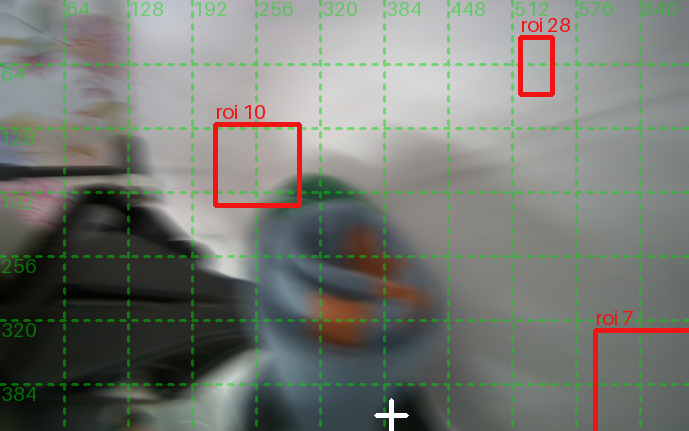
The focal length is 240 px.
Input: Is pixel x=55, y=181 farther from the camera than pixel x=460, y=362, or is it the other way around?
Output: Pixel x=55, y=181 is more distant.
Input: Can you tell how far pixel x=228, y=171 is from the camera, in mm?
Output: Somewhere near 174 mm.
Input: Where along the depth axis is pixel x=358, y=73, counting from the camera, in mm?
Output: 88 mm.
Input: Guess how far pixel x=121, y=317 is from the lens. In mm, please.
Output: Looks like 73 mm.
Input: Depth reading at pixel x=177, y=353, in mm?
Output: Pixel x=177, y=353 sits about 78 mm away.
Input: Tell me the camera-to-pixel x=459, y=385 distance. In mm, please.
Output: About 79 mm.
